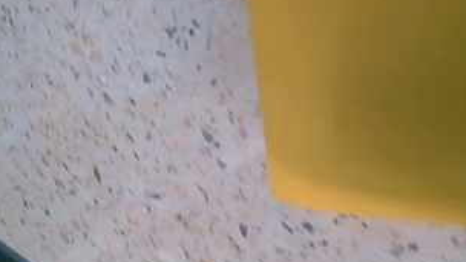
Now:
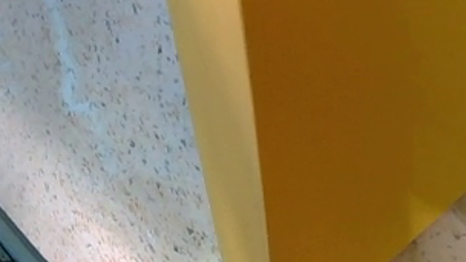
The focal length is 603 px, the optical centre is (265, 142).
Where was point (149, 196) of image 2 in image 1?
[104, 11]
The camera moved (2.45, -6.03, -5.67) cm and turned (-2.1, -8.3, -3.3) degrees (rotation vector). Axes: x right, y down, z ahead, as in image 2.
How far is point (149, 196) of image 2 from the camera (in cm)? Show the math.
In image 1: (104, 11)
Lens distortion: small
Without the rotation = (104, 11) rotated by (2.1, 8.3, 3.3) degrees = (202, -15)
Shift in y = -15 - 196 = -211 px
Pixels from centre = -15 - 142 = -157 px
Depth = (focal length * move down - pixels from centre * move ahead) / shift = (603 * (-6.03) - (-157) * (-5.67)) / (-211) = (-3636.09 - 890.19) / (-211) = -4526.28 / (-211) = 21.5 cm
